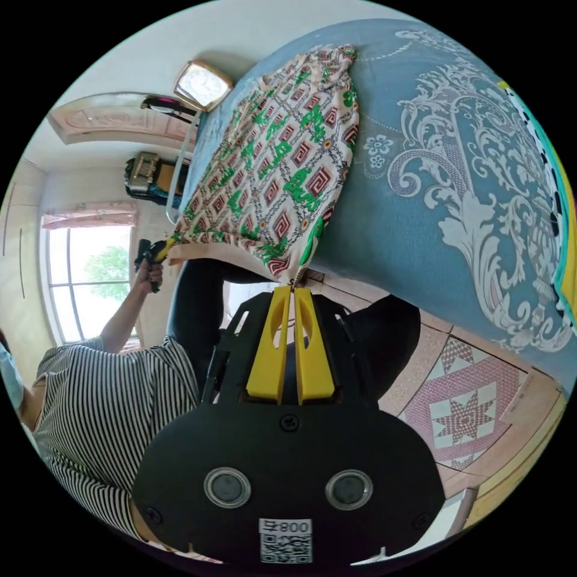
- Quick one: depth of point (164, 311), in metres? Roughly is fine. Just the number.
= 3.76
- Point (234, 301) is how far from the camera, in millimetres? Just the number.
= 2172
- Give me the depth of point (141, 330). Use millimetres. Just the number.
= 3328
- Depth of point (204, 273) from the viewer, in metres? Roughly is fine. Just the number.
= 0.64
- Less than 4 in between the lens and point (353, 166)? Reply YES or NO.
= NO
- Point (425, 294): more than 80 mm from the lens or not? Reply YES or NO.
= YES
